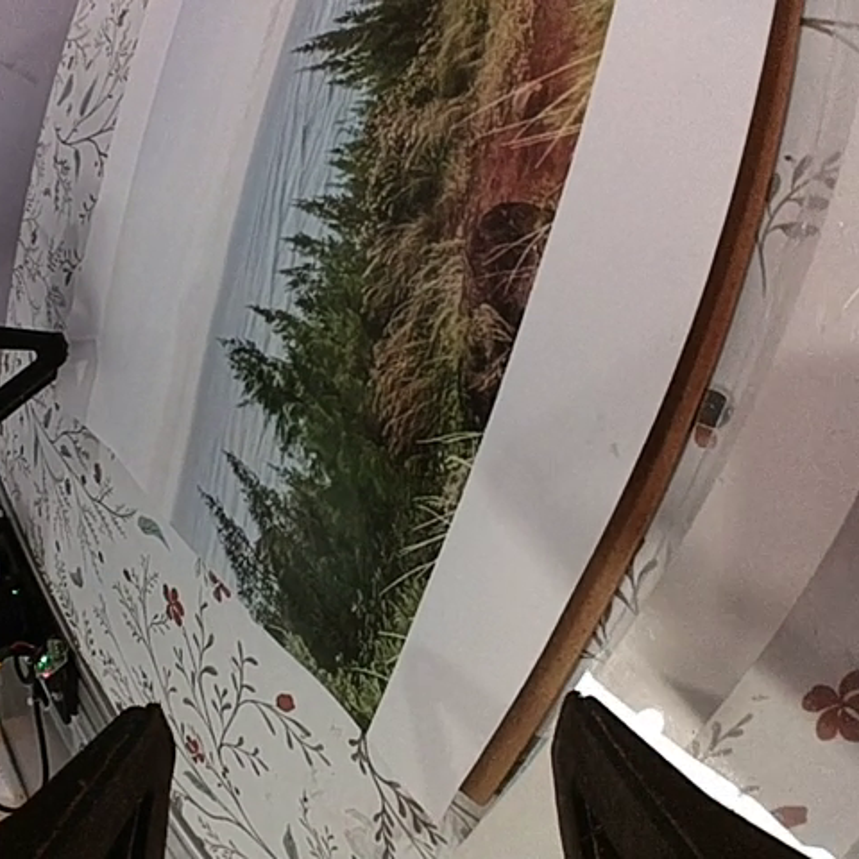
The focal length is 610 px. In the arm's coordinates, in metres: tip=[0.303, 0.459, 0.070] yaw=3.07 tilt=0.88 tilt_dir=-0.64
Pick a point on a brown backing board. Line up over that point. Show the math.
Brown backing board: pixel (641, 500)
Where the gripper would land: (530, 643)
Gap right in the picture ~ 0.024 m
Gap up in the picture ~ 0.036 m
Picture right, in the arm's axes = (cos(yaw), sin(yaw)) = (cos(3.07), sin(3.07)) = (-0.997, 0.072)
Picture up, in the arm's axes = (-sin(yaw), cos(yaw)) = (-0.072, -0.997)
Move = gap right * picture right + gap up * picture up = 0.024 * (-0.997, 0.072) + 0.036 * (-0.072, -0.997) = (-0.027, -0.034) m
New position = tip + move = (0.303, 0.459) + (-0.027, -0.034) = (0.276, 0.425) m
Distance to move = sqrt((-0.027)**2 + (-0.034)**2) = 0.043 m
Already lined up (within 0.02 m)? 0.043 >= 0.02, so no
